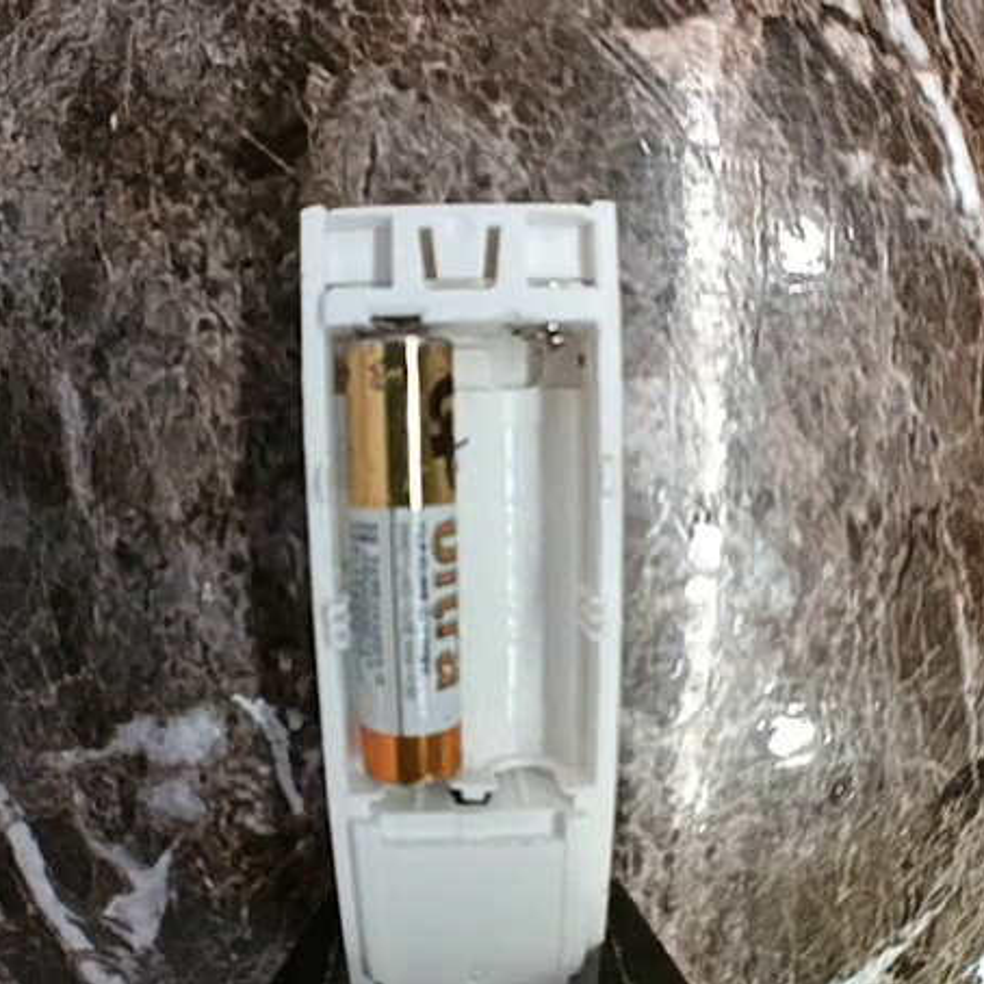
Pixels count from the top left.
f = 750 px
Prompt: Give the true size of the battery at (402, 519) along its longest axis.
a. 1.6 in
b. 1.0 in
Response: a

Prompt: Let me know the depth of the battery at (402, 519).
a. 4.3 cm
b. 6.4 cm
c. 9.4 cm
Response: b

